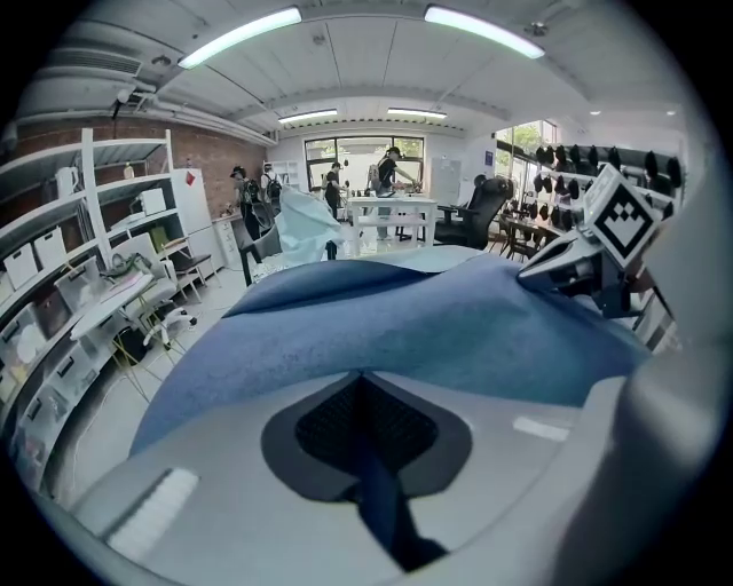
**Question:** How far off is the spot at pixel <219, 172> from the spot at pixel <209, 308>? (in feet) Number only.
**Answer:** 10.3

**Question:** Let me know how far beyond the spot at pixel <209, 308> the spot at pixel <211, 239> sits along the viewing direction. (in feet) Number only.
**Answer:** 2.1

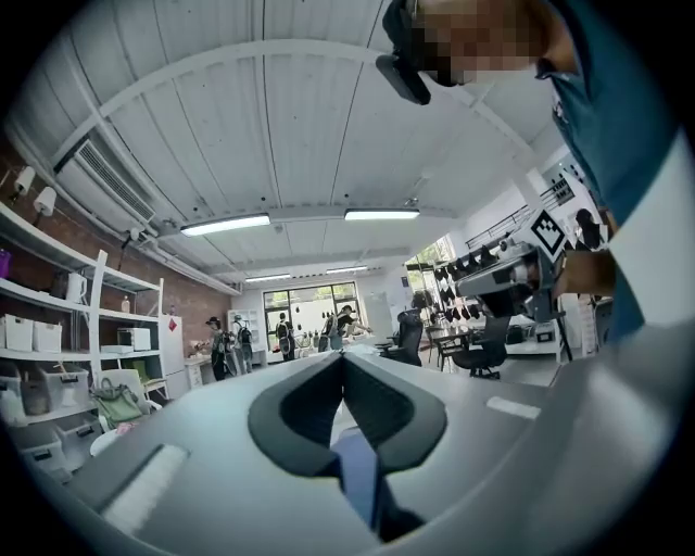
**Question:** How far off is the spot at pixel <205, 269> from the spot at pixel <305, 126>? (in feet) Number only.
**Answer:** 14.0

